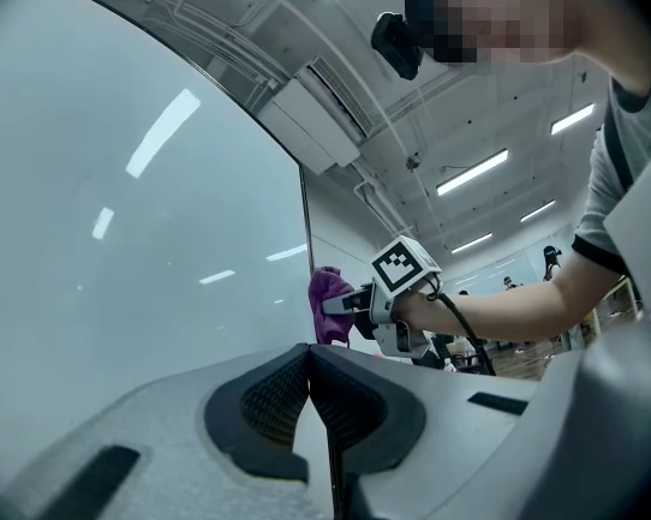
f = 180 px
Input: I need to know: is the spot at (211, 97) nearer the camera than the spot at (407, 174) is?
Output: yes
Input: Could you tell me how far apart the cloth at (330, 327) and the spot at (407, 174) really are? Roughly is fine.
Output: 349 cm
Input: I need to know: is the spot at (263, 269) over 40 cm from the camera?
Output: no
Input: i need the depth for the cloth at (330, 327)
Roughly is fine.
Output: 31 cm
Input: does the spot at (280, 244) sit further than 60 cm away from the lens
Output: no
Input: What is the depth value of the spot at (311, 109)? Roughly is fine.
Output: 126 cm
